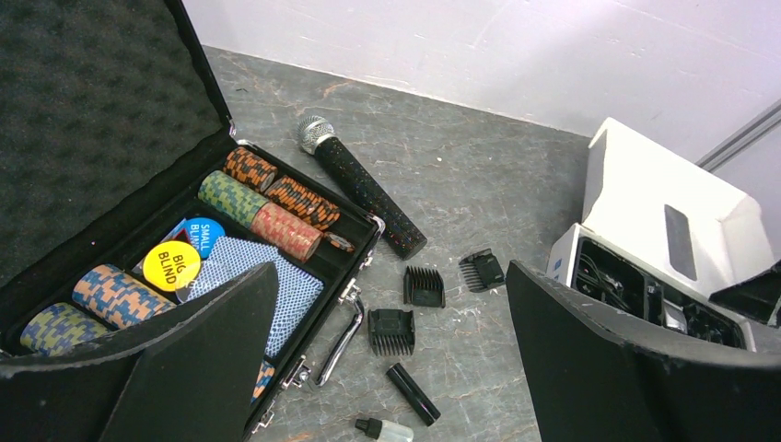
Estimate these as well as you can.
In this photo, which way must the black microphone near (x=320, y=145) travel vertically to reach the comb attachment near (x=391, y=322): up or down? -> Down.
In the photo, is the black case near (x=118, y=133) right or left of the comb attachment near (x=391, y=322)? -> Left.
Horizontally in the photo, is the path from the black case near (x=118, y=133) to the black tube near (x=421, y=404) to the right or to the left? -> Right.
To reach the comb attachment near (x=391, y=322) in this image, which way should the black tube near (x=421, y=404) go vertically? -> Up.
